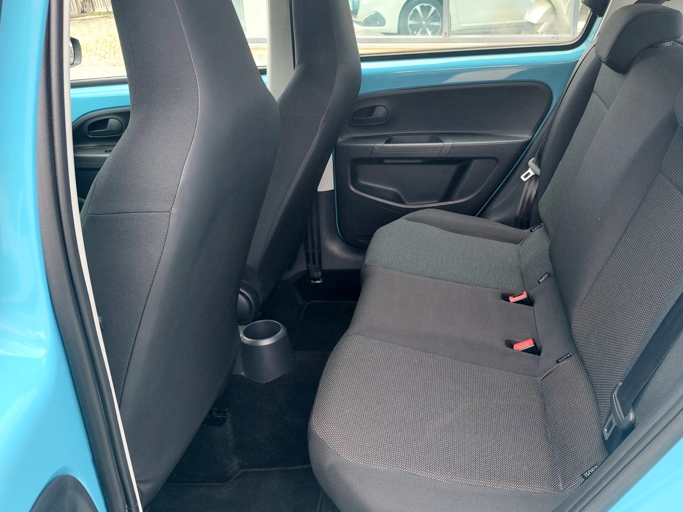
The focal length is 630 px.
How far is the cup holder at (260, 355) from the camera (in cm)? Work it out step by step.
Edges: (264, 319), (264, 383)
Real size: about 14.4 cm
Size in the image = 383 - 319 = 64 px
Distance = focal length * real size / size in the image = 630 * 14.4 / 64 = 141.8 cm
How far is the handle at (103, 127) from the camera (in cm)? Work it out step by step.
Edges: (87, 129), (124, 126)
Real size: about 11.0 cm
Size in the image = sqrt((124 - 87)^2 + (129 - 126)^2) = 37 px
Distance = focal length * real size / size in the image = 630 * 11.0 / 37 = 187.3 cm
